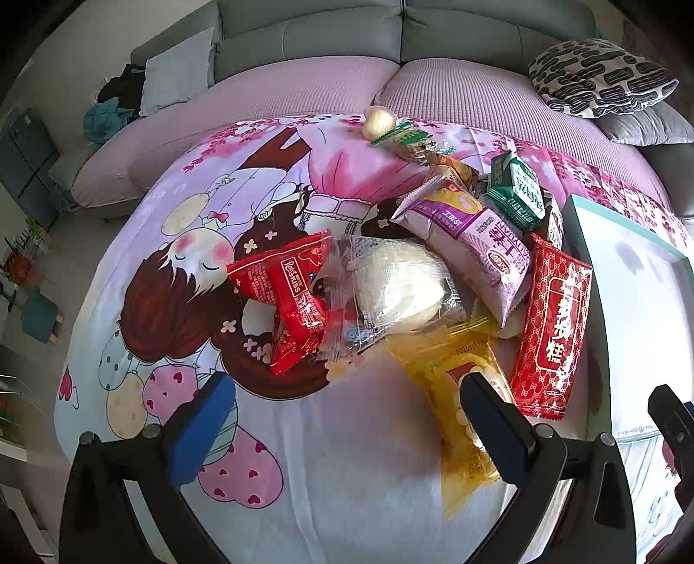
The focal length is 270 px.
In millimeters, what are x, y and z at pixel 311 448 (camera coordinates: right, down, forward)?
(-22, 96, 150)

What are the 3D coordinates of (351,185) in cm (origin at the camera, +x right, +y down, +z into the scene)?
(0.6, -11.4, 25.1)

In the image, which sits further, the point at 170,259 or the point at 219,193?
the point at 219,193

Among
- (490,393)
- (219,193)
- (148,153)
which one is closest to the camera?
(490,393)

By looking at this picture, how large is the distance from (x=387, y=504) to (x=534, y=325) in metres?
0.144

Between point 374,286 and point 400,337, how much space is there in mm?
34

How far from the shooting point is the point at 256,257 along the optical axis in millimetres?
165

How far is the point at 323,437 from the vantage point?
0.153m

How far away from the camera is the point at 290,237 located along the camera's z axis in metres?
0.228

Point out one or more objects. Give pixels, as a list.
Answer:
- yellow bun packet (459, 398)

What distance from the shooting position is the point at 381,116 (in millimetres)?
273

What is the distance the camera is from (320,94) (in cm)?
44.0

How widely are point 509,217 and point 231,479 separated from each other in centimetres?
28.1

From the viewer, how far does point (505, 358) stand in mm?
158

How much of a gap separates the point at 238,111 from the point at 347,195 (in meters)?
0.469

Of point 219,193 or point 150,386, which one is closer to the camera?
point 150,386

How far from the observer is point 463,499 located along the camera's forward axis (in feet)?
0.393

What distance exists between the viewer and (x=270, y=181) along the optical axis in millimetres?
261
